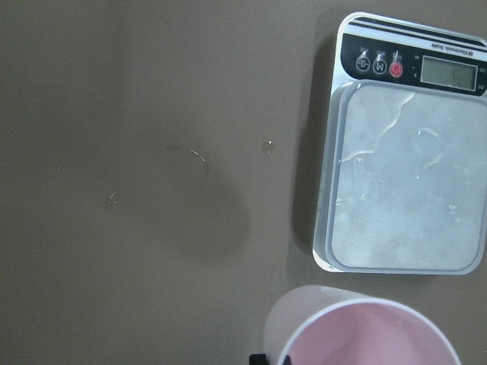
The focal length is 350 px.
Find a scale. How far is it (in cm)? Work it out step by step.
Location: (401, 208)
Opposite edges: (395, 272), (424, 26)
Apparent span = sqrt((424 - 395)^2 + (272 - 26)^2) = 248 px
True span: about 19.7 cm
Distance = focal length * true span / apparent span = 350 * 19.7 / 248 = 27.8 cm
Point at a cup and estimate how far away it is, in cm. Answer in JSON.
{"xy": [301, 321], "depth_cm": 18.1}
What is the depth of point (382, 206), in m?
0.270
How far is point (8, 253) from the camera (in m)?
0.252
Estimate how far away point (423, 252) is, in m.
0.281
